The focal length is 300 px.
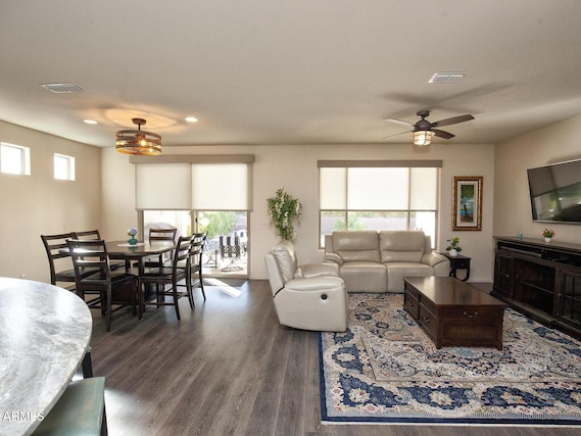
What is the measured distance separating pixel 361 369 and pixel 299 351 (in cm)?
63

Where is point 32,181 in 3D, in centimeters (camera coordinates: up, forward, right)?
(59, 486, -414)

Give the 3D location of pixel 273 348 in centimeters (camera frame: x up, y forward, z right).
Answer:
(-130, 295, -17)

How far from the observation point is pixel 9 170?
4.59 meters

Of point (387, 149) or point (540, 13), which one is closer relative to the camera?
point (540, 13)

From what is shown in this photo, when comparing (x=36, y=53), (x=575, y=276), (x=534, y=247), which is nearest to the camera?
(x=36, y=53)

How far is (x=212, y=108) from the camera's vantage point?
149 inches

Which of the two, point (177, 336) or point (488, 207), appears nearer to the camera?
point (177, 336)

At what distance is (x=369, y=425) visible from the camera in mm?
1893

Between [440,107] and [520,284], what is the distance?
273 centimetres

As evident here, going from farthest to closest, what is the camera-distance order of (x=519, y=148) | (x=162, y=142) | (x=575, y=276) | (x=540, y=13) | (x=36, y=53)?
(x=162, y=142) → (x=519, y=148) → (x=575, y=276) → (x=36, y=53) → (x=540, y=13)

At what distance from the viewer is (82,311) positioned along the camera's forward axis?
4.21ft

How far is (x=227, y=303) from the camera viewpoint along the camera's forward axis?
4.36m

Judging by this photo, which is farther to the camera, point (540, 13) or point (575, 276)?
point (575, 276)

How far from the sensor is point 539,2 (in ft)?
5.85

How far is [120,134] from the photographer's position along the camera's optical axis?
3.67m

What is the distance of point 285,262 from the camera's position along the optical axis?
337 centimetres

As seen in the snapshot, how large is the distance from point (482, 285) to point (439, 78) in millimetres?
4182

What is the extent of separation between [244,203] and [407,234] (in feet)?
10.3

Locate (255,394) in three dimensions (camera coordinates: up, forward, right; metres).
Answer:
(-1.32, 2.22, -0.26)

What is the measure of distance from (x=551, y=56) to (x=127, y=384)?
4.32 meters

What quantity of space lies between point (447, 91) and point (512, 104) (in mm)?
1027

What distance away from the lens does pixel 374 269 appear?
15.6 ft
